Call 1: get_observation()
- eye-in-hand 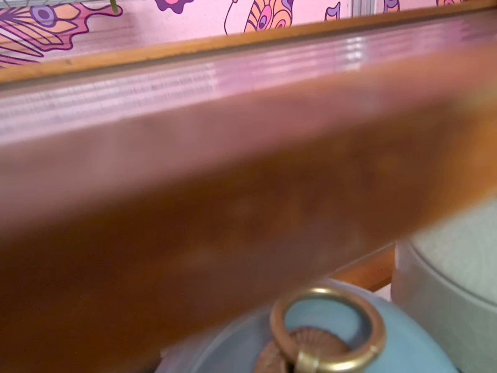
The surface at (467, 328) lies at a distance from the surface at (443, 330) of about 1 cm.
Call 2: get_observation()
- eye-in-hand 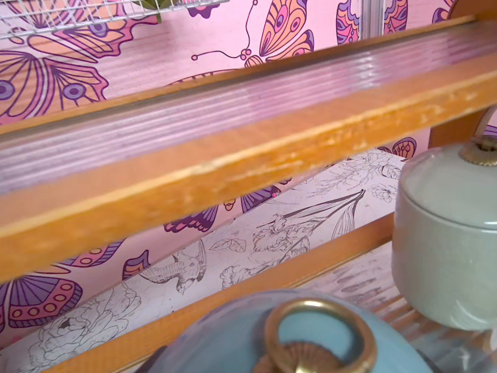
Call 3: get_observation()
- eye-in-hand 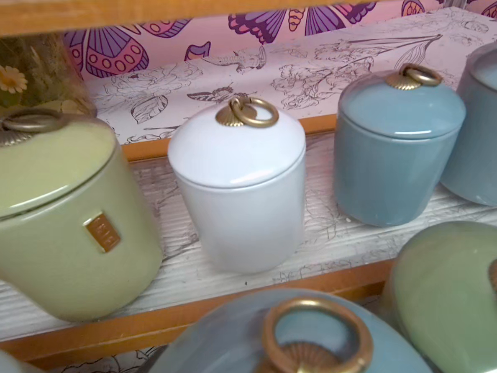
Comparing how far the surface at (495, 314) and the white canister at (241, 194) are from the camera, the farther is the white canister at (241, 194).
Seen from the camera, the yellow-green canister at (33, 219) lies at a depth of 13 cm.
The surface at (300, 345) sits 6 cm from the camera.
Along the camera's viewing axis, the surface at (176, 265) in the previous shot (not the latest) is 49 cm out.
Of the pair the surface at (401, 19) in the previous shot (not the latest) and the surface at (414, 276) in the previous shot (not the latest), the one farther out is the surface at (401, 19) in the previous shot (not the latest).
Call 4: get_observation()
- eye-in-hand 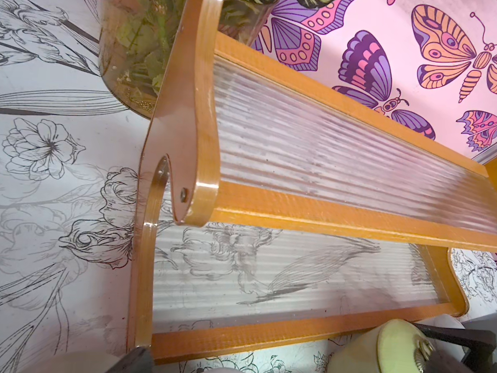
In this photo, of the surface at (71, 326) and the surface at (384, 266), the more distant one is the surface at (384, 266).
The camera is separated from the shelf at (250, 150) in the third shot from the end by 6 cm.
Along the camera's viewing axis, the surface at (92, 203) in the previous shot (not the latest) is 14 cm out.
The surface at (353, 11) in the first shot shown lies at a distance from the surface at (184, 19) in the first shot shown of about 35 cm.
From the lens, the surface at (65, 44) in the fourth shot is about 37 cm away.
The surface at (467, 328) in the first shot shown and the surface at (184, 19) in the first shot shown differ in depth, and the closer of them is the surface at (467, 328) in the first shot shown.
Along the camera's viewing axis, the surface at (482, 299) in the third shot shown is 8 cm out.
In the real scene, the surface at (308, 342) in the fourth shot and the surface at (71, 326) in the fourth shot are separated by 21 cm, point to point.
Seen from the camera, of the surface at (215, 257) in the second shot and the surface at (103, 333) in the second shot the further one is the surface at (215, 257) in the second shot.
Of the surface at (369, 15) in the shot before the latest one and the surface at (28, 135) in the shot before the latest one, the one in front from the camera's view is the surface at (28, 135) in the shot before the latest one.
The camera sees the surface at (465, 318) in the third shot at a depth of 8 cm.
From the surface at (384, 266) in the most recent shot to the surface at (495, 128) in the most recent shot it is 57 cm.
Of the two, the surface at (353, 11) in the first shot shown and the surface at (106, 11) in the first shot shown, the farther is the surface at (353, 11) in the first shot shown.
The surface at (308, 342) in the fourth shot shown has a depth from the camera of 29 cm.
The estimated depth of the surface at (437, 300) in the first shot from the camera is 8 cm.
